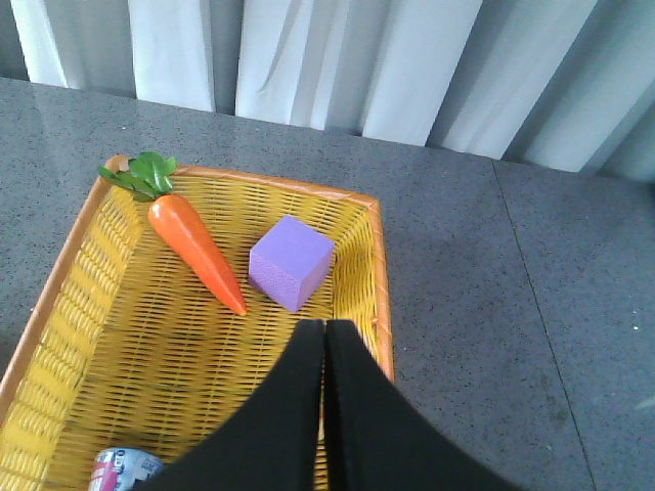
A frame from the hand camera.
From the camera, how far is pixel x=608, y=19? Measure in millimeters.
Answer: I'd say 621 mm.
Find the distance between pixel x=285, y=464 and the camera. Measure in millimeters.
Answer: That's 61 mm.
From the camera, how far is pixel x=618, y=61? Measure in millimeters.
Answer: 643 mm from the camera.
